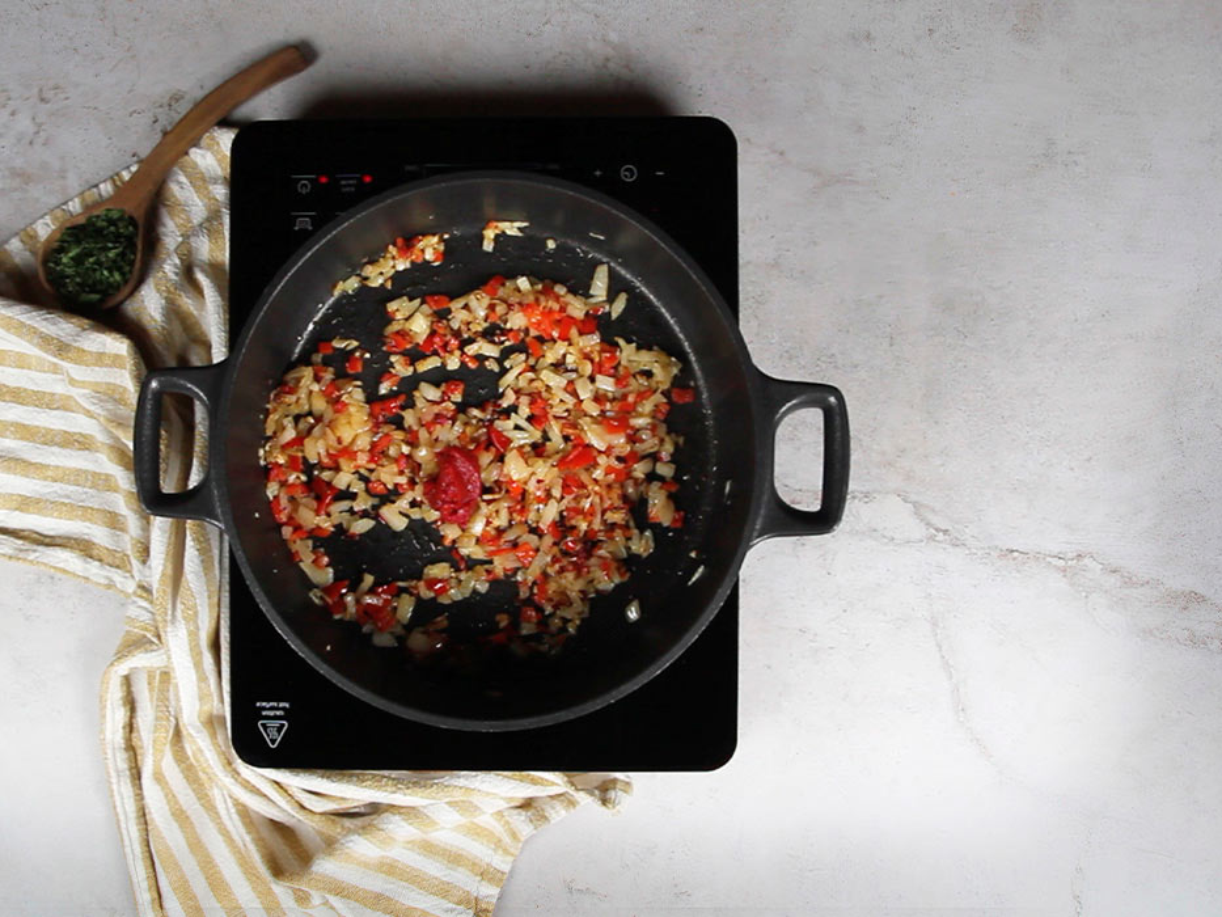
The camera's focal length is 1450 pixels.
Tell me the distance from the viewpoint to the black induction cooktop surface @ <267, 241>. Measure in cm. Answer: Somewhere near 81.6 cm.
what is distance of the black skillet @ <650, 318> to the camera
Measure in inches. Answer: Its depth is about 32.8 in.
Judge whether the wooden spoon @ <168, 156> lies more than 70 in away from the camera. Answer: No.
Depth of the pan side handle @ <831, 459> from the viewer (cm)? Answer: 73.8 cm.
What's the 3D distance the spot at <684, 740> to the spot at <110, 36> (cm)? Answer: 53.9 cm or so.
